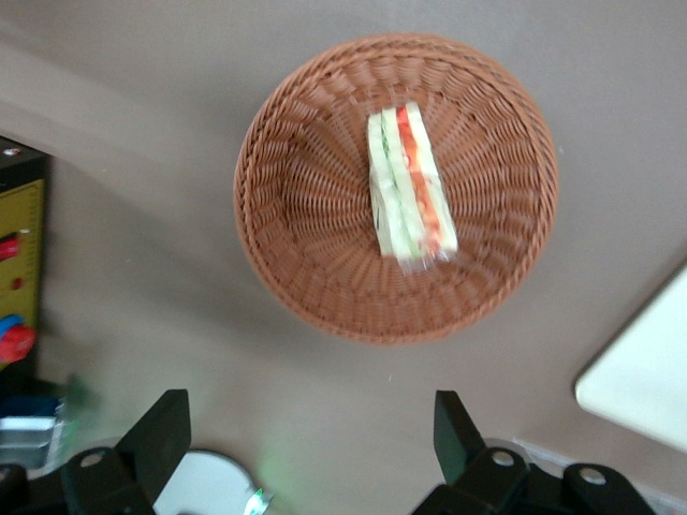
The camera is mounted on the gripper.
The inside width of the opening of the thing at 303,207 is 27.4 centimeters.
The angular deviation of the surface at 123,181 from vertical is 90 deg.
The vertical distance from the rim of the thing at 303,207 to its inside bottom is 4.7 centimeters.
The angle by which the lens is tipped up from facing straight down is 26 deg.
